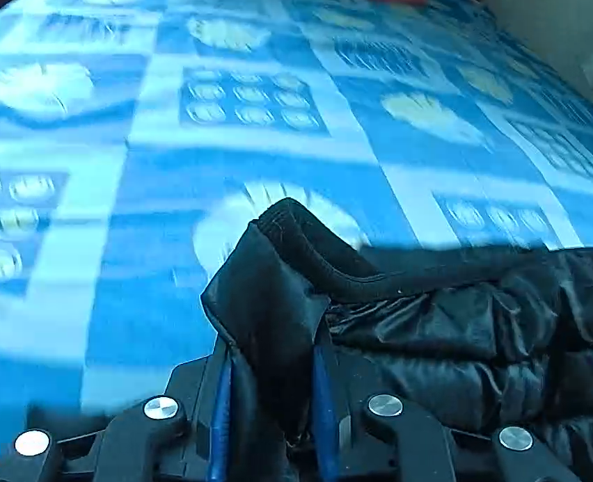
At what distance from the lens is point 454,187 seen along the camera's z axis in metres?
0.421

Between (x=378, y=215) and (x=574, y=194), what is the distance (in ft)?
1.101

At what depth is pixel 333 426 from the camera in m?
0.073

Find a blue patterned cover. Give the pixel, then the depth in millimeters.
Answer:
(101, 143), 342 millimeters

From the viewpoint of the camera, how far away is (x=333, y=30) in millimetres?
705

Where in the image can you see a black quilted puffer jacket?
(547, 352)

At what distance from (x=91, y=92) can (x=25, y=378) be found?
1.068ft

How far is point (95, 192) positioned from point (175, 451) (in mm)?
275

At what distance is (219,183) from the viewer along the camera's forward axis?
339mm

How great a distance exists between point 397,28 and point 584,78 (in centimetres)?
61.5

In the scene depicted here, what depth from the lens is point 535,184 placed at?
0.472 metres

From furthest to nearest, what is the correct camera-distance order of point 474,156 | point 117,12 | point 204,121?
point 117,12
point 474,156
point 204,121

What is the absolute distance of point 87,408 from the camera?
18.5cm

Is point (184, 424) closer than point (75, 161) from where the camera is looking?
Yes

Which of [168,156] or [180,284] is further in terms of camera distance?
[168,156]

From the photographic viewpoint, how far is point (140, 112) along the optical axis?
39.1 centimetres

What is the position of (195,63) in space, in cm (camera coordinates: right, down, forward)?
(-12.6, -22.3, 49.4)

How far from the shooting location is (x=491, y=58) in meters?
0.884

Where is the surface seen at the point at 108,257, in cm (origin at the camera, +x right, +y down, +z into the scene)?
(-12.1, 1.2, 25.8)
